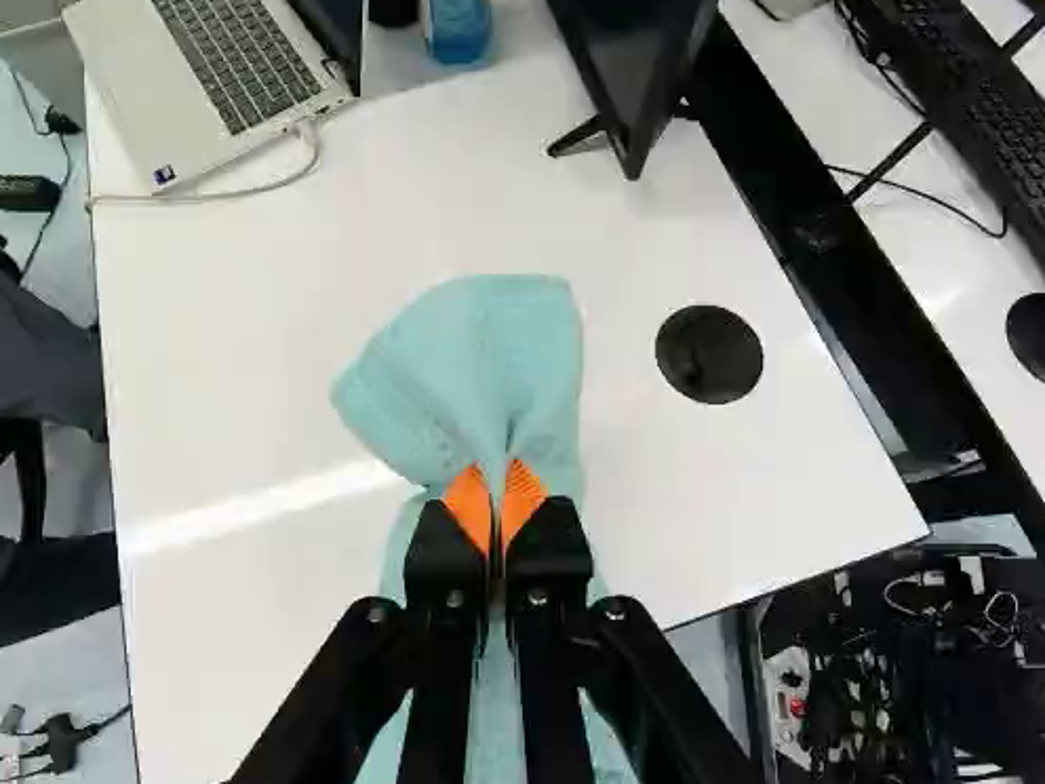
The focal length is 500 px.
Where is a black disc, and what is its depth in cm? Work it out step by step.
Position in the image: (713, 353)
Opposite edges: (656, 354), (763, 354)
Size in the image = 763 - 656 = 107 px
True size ≈ 9.0 cm
Distance from the camera = focal length · true size / size in the image = 500 · 9.0 / 107 = 42.1 cm
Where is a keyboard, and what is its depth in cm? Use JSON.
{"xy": [999, 142], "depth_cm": 44.7}
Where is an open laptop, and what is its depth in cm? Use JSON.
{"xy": [230, 49], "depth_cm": 53.1}
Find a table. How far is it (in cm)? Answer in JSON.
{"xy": [260, 353], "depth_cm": 43.5}
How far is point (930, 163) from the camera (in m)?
0.474
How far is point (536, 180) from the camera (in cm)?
48.7
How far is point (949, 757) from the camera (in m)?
0.821
